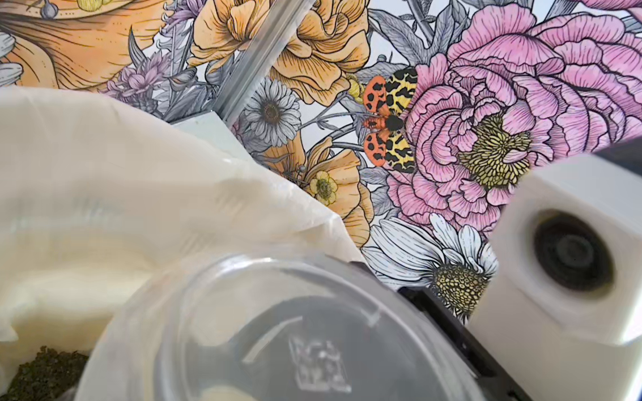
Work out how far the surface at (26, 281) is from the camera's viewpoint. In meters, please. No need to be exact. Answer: About 0.24 meters
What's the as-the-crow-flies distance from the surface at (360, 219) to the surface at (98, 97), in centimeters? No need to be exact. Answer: About 58 centimeters
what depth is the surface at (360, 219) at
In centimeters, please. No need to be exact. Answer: About 72 centimeters
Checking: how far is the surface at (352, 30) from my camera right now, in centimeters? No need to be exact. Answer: About 60 centimeters
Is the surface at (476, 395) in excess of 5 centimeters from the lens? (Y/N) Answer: Y
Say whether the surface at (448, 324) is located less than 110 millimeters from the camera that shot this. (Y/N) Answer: N
